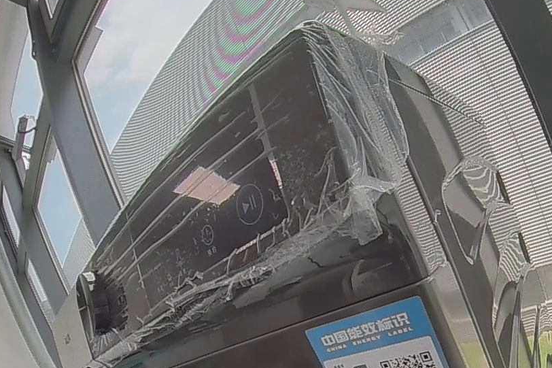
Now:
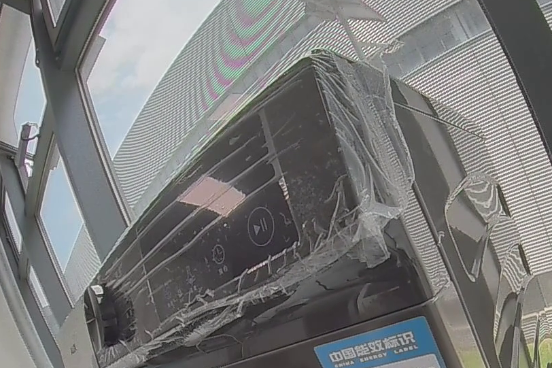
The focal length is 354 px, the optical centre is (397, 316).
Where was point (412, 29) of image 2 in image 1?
[412, 21]
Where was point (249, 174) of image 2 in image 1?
[238, 151]
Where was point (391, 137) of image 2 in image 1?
[385, 111]
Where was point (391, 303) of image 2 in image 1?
[385, 282]
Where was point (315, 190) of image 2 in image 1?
[304, 164]
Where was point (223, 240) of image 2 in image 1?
[211, 220]
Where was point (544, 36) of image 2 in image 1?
[545, 21]
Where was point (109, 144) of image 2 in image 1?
[106, 137]
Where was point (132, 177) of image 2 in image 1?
[130, 172]
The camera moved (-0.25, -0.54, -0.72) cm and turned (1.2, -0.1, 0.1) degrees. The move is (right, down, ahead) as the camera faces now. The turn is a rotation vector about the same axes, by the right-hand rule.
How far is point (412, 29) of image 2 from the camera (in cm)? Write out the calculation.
Match in image 1: (412, 21)
Lens distortion: too large to triangulate
Depth ≈ 56.9 cm
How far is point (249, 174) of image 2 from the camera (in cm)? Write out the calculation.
Match in image 1: (238, 151)
Lens distortion: too large to triangulate
Depth ≈ 15.9 cm
